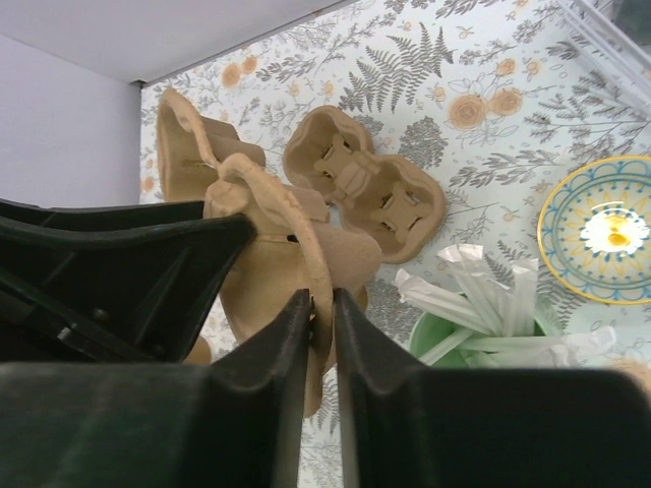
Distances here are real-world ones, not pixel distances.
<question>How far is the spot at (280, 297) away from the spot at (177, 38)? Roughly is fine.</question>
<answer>603 mm</answer>
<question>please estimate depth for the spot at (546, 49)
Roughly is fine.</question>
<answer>407 mm</answer>
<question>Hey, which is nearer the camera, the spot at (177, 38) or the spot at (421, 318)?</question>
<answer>The spot at (421, 318)</answer>
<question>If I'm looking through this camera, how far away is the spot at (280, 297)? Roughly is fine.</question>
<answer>212 mm</answer>
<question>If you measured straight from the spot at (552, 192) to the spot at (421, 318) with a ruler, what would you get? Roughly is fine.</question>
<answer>169 mm</answer>
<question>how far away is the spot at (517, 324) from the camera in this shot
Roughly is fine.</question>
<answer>277 mm</answer>
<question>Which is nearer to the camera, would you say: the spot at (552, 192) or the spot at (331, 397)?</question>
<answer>The spot at (552, 192)</answer>
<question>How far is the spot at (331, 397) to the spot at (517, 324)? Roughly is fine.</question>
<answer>309 mm</answer>
